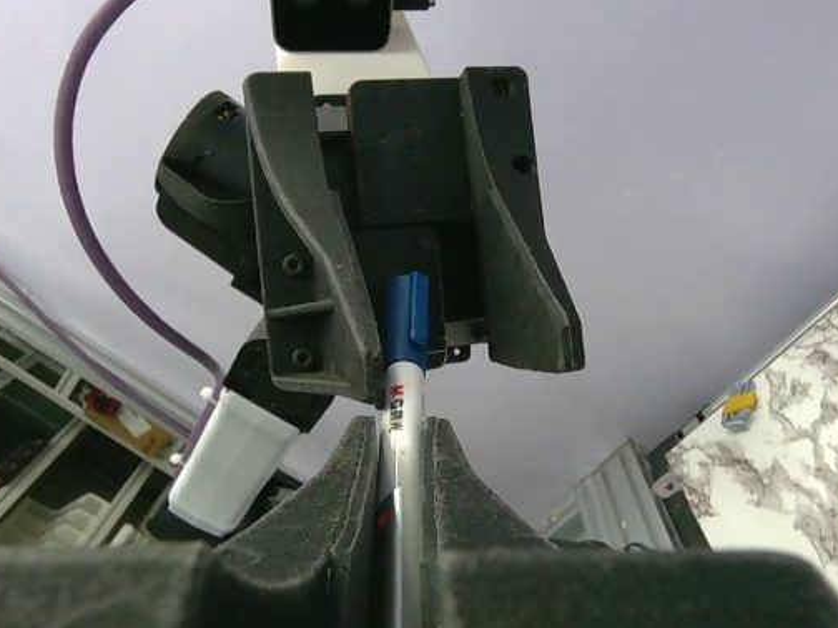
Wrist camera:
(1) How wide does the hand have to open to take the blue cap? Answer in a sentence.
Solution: The breadth of the blue cap is about 11 millimetres.
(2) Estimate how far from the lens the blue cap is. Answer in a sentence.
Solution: The distance from the camera to the blue cap comes out to 176 millimetres.
